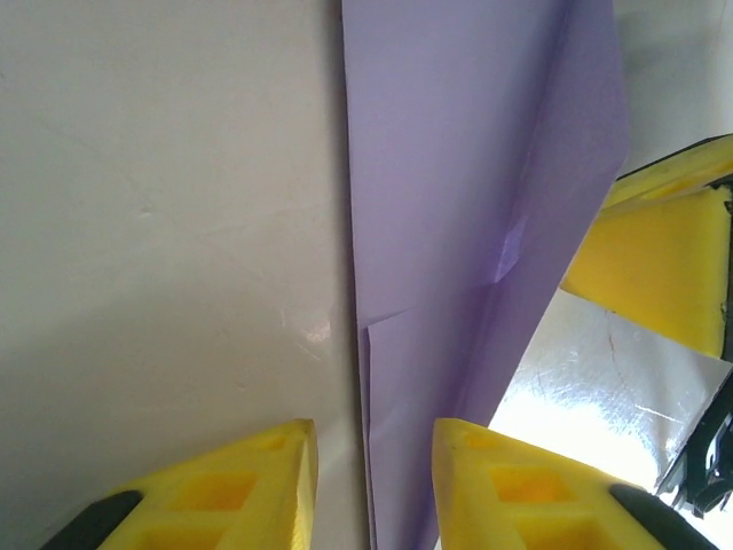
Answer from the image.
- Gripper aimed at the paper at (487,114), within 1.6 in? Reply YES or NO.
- NO
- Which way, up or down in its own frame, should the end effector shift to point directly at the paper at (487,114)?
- up
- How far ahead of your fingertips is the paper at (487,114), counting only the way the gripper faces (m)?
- 0.053 m
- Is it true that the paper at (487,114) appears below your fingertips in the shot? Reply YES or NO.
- NO
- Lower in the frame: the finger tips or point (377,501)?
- point (377,501)
